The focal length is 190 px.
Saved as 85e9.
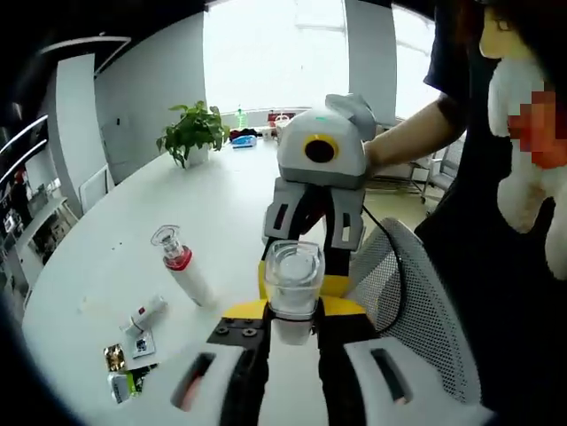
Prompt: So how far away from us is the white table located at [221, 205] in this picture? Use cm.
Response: 55.8 cm

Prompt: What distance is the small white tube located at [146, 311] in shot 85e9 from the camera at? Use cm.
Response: 23.0 cm

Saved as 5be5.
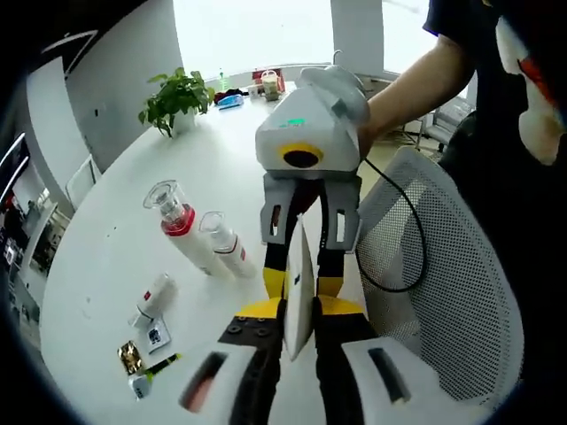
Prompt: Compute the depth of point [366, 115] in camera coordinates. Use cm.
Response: 10.6 cm

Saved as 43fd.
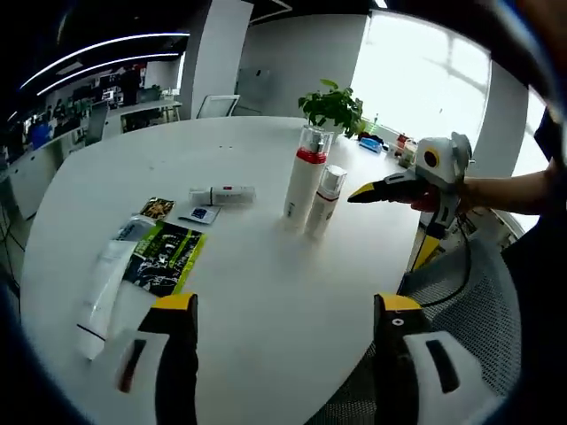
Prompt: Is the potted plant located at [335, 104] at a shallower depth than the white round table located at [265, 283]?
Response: no

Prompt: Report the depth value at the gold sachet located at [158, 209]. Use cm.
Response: 28.0 cm

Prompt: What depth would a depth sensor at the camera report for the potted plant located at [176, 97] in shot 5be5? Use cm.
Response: 58.4 cm

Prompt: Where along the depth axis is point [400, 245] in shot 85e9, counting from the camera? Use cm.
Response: 21.7 cm

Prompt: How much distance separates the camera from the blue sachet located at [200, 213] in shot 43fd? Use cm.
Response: 29.4 cm

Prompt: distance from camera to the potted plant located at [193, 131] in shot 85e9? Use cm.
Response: 73.7 cm

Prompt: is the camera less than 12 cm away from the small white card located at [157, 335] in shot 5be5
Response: no

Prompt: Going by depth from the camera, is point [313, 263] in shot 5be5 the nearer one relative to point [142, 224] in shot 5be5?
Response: yes

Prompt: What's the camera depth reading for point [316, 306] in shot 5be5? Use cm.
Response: 10.0 cm

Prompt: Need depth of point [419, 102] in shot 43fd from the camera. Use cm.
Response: 151.0 cm

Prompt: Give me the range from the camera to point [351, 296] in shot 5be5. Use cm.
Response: 22.8 cm

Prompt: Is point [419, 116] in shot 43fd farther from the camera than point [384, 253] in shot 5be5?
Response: yes

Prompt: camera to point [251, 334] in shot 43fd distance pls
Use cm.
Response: 16.5 cm

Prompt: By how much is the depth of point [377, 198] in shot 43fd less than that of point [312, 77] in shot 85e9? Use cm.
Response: 154.4 cm

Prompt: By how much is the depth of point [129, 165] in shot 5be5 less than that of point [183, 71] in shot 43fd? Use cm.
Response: 133.7 cm

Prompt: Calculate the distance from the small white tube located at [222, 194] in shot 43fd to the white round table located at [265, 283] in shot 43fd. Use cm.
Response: 17.4 cm

